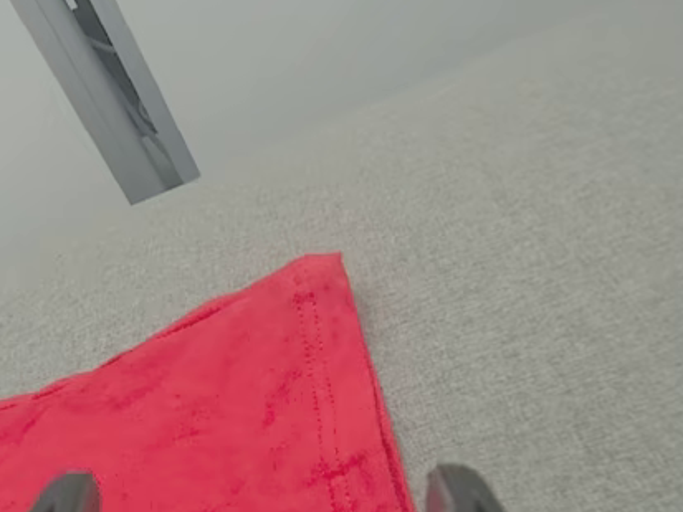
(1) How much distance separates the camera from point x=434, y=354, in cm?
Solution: Roughly 23.5 cm.
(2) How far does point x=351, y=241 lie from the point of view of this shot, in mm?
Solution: It's about 306 mm away.
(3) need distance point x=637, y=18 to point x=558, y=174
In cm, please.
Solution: It comes to 14.8 cm.
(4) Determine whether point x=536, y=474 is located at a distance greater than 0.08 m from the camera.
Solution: Yes
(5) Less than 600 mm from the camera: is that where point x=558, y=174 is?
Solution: Yes
